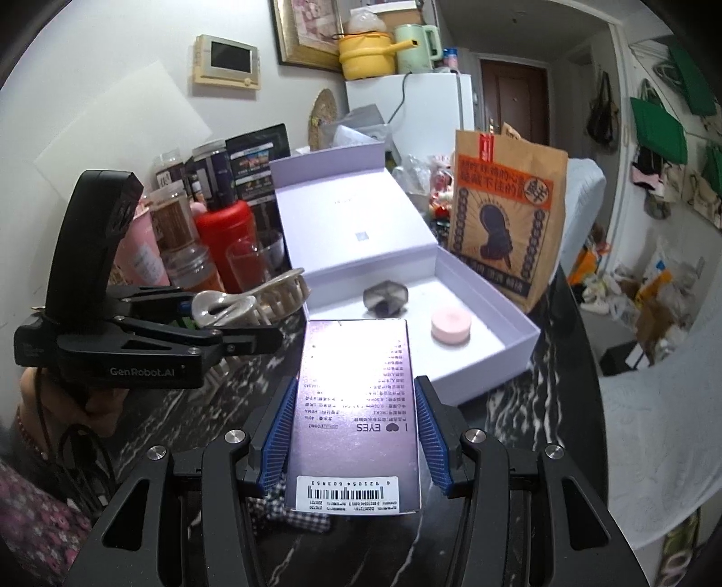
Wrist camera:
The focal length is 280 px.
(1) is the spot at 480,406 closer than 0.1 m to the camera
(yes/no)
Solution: No.
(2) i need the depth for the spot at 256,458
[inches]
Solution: 2.7 in from the camera.
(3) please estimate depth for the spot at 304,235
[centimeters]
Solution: 41.0 cm, roughly.
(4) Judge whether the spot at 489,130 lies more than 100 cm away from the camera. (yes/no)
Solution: Yes.
